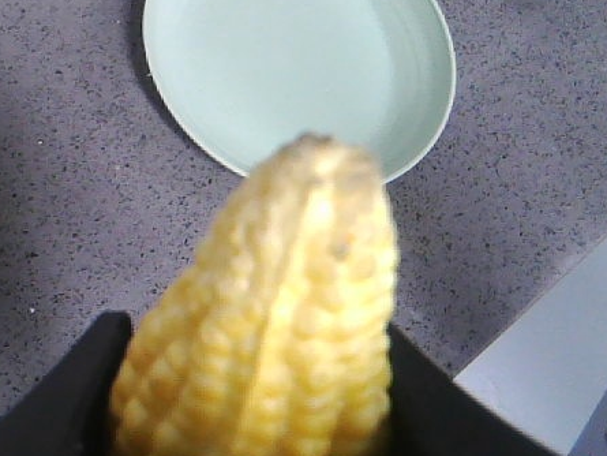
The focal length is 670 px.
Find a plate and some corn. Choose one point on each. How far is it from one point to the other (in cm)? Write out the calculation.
Plate: at (291, 26), depth ≈ 43.8 cm
Corn: at (251, 402), depth ≈ 8.2 cm
Offset across the image ≈ 13.0 cm
Depth offset = 43.8 - 8.2 = 35.6 cm
Total distance = sqrt(offset across the image^2 + depth offset^2) = sqrt(13.0^2 + 35.6^2) = 37.9 cm
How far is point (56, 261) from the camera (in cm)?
36.1
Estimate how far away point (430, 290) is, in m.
0.406
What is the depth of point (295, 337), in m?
0.083
